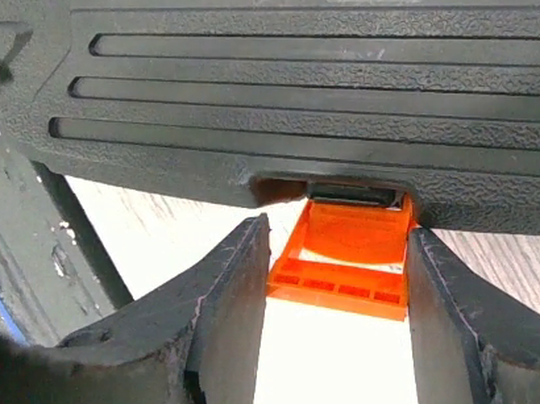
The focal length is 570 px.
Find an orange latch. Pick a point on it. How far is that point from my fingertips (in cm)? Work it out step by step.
Where the fingertips would meet: pixel (337, 235), depth ≈ 14.9 cm
Orange latch: pixel (348, 234), depth ≈ 14.6 cm
Forward = object depth - fingertip depth = 14.6 - 14.9 = -0.3 cm
Right of the fingertips ≈ 0.3 cm
Down from the fingertips ≈ 0.0 cm
Total distance = √(forward² + right² + down²) = √((-0.3)² + 0.3² + 0.0²) = 0.4 cm
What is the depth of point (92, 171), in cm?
16.4
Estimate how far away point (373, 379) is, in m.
0.223
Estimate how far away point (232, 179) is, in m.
0.149
